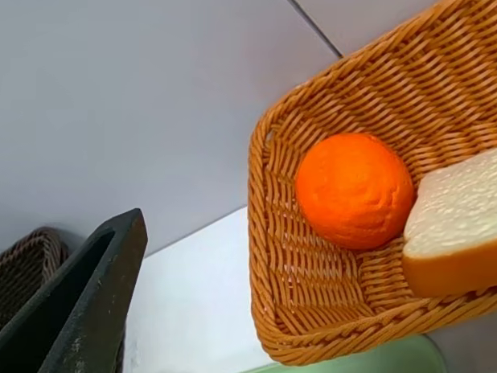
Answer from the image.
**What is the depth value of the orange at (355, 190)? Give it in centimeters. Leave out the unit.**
31.9

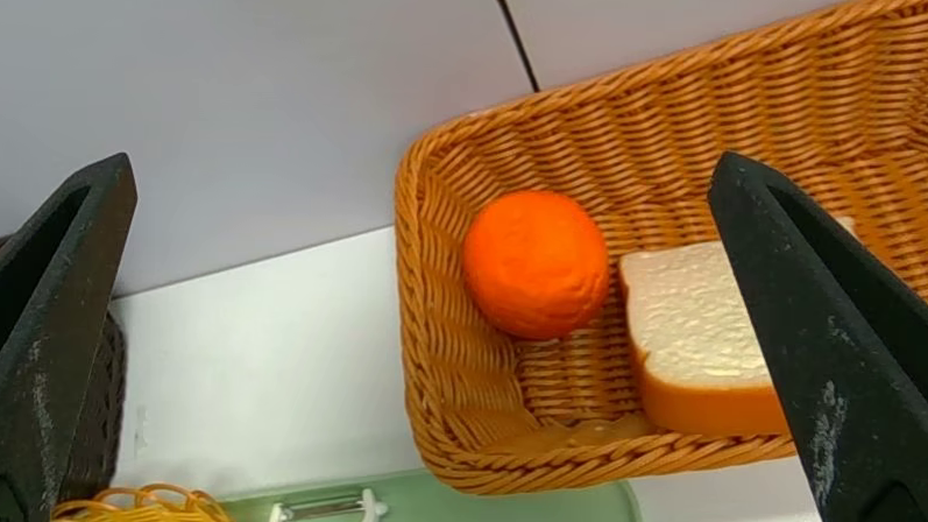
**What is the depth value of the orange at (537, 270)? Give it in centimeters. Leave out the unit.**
36.4

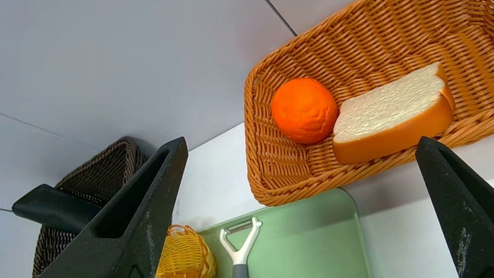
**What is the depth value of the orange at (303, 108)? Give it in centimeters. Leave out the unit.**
32.8

